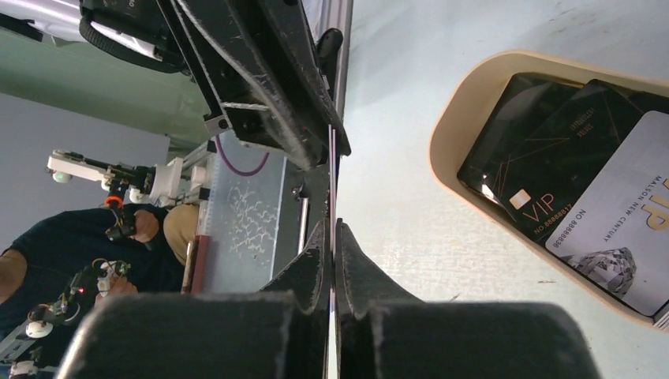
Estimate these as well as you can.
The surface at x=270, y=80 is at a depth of 0.146 m.
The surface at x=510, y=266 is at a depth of 0.239 m.
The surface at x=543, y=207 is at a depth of 0.200 m.
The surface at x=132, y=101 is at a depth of 1.792 m.
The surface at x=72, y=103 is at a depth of 1.729 m.
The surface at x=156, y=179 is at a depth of 1.043 m.
